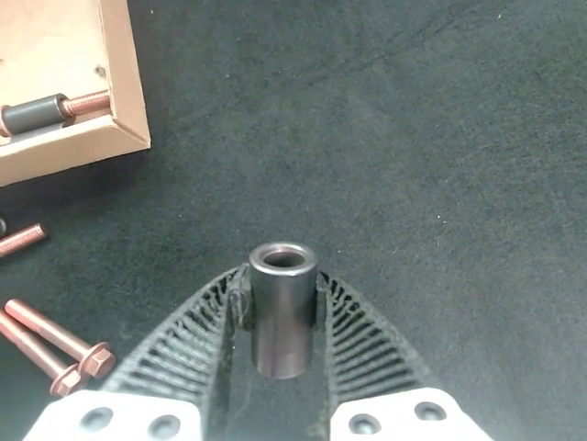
Q: How far back from the lens is the spot at 143,358 in centimeters?
A: 8.9 centimetres
Q: How far back from the lens is the dark sleeve near 283,312 in centimeters?
A: 11.7 centimetres
Q: How far back from the lens is the spot at 264,381 in centimeters?
A: 22.8 centimetres
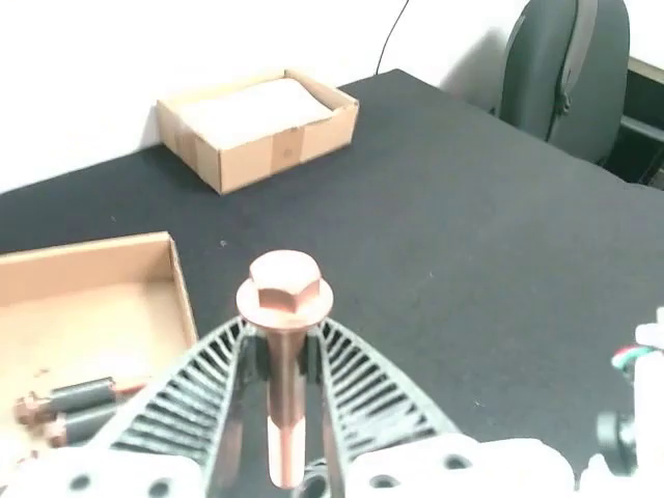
Q: How far back from the lens is the copper bolt near 283,297 in centimeters?
A: 10.0 centimetres
Q: How far back from the lens is the spot at 194,236 in centimeters?
A: 41.8 centimetres
Q: How far back from the lens is the spot at 598,339 in centimeters?
A: 41.3 centimetres
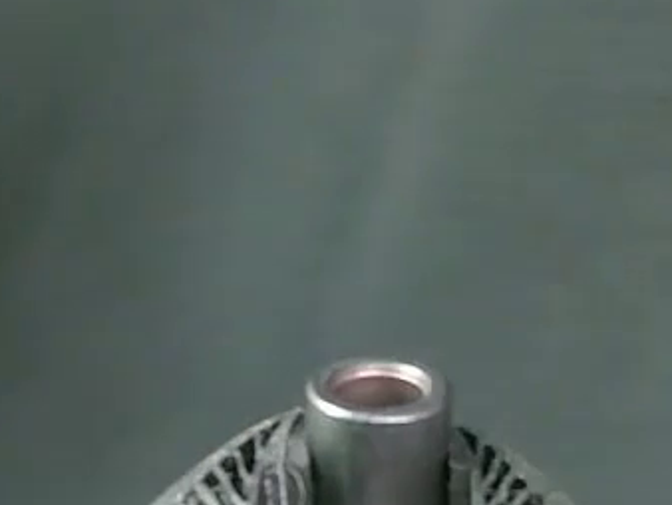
Q: How far back from the lens is the spot at 173,62 in centimeters?
A: 39.6 centimetres
Q: How far back from the lens is the spot at 577,158 in centimeters?
A: 32.8 centimetres
Q: How far back from the lens is the spot at 90,319 in centimeters?
A: 38.0 centimetres
